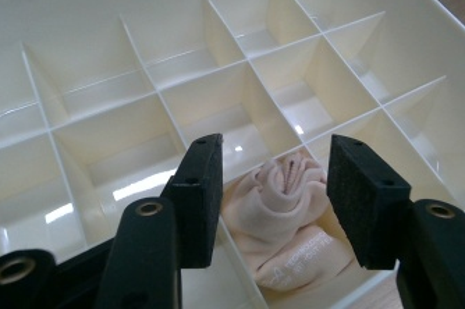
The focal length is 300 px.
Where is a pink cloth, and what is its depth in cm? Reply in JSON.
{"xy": [277, 201], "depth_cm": 13.3}
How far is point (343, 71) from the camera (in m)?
0.195
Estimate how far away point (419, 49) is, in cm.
20.3
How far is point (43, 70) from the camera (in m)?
0.189
